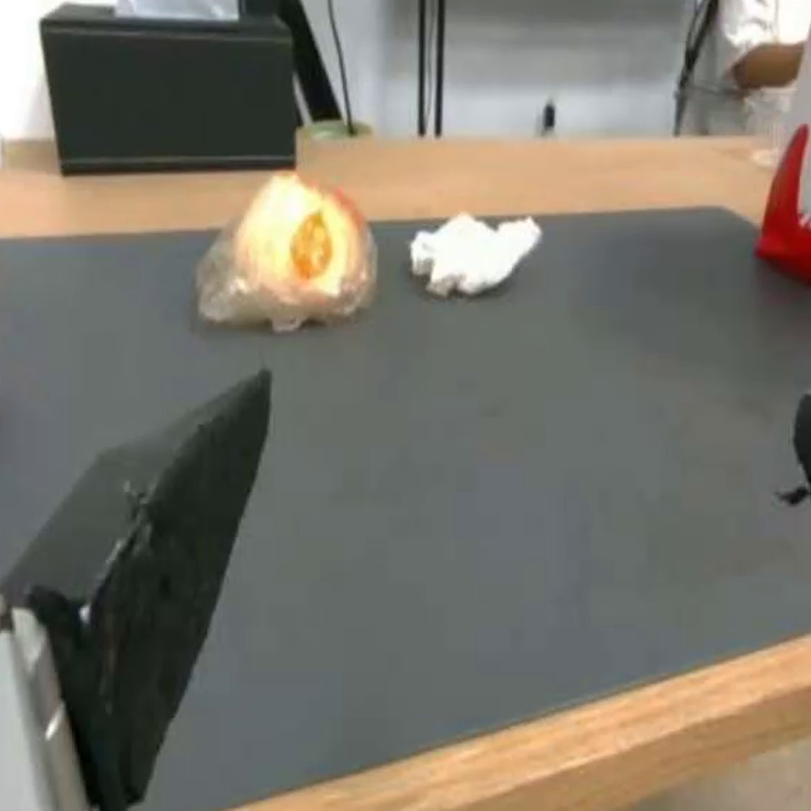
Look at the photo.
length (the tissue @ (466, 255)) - 7.5 cm
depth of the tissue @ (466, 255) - 43.8 cm
